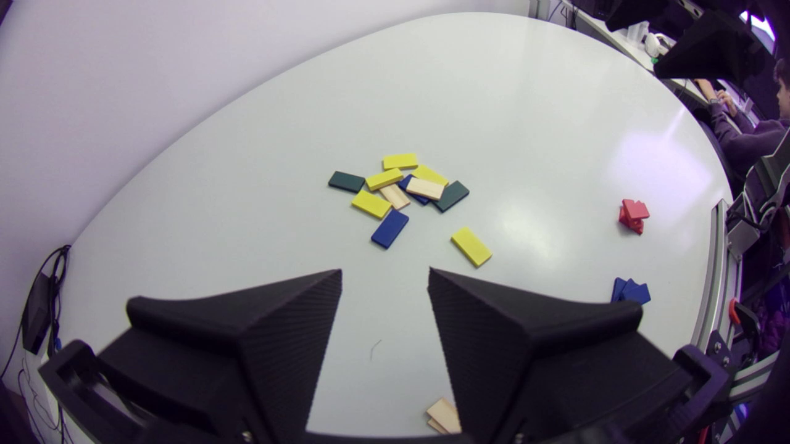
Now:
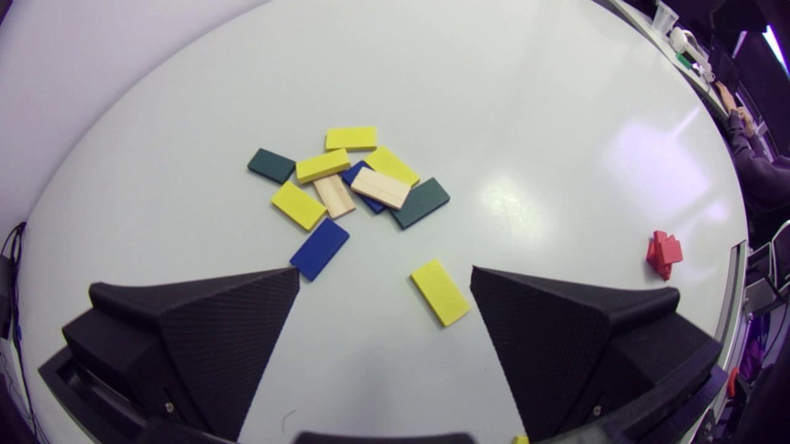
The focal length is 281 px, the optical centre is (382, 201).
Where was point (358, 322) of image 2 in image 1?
[421, 270]
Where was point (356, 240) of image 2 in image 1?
[413, 221]
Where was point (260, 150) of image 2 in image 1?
[336, 172]
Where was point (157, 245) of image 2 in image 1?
[253, 242]
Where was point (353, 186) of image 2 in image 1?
[407, 189]
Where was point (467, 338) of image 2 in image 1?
[493, 273]
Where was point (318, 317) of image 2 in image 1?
[394, 270]
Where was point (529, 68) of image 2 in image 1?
[516, 101]
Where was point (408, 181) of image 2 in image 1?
[442, 183]
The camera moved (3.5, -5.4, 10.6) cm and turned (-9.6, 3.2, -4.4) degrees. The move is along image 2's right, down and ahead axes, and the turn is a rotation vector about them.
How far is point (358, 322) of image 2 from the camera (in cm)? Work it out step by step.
In image 1: (421, 270)
Lens distortion: too large to triangulate
Estimated depth ≈ 16.9 cm
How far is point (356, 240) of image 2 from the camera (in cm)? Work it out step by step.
In image 1: (413, 221)
Lens distortion: small
Without the rotation = (413, 221) rotated by (9.6, -3.2, 4.4) degrees = (397, 176)
Disparity in y = 176 − 240 = -64 px
Pixels from centre = 176 − 201 = -25 px
Depth = (focal length × move down − pixels from centre × move ahead) ÷ disparity = (281 × (-5.4) − (-25) × 10.6) ÷ (-64) = (-1517.4 − (-265)) ÷ (-64) = -1252.4 ÷ (-64) = 19.6 cm
